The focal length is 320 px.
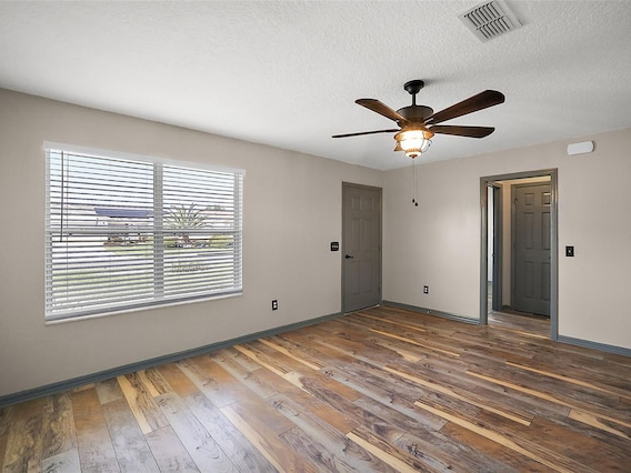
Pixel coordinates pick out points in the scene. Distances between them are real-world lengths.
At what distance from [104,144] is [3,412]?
2.28 metres

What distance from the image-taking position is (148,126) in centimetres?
318

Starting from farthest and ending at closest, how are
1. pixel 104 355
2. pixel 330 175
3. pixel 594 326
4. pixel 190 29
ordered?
pixel 330 175 → pixel 594 326 → pixel 104 355 → pixel 190 29

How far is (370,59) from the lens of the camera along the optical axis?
2.08 metres

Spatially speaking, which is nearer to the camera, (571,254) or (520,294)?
(571,254)

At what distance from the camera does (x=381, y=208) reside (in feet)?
18.8

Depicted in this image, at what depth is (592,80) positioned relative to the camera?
2345 millimetres

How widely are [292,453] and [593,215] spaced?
405 cm

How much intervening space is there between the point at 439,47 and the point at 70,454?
3363mm

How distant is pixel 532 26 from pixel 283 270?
344 centimetres

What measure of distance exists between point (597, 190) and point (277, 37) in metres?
3.91

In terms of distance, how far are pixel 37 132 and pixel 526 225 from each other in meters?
6.42

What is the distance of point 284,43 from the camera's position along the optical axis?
191cm

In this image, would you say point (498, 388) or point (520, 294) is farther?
point (520, 294)

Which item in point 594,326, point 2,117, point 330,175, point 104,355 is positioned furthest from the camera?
point 330,175

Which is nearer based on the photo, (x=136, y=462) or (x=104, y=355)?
(x=136, y=462)

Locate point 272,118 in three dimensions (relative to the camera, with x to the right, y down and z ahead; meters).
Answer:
(-0.42, -1.17, 3.13)

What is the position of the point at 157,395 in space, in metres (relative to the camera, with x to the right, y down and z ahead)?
(-1.32, 1.32, 2.63)

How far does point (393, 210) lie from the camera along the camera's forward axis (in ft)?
18.4

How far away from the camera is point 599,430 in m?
2.14

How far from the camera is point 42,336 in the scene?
2630 mm

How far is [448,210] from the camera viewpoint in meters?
4.90

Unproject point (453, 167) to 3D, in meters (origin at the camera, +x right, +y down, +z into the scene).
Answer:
(2.11, -1.06, 4.83)
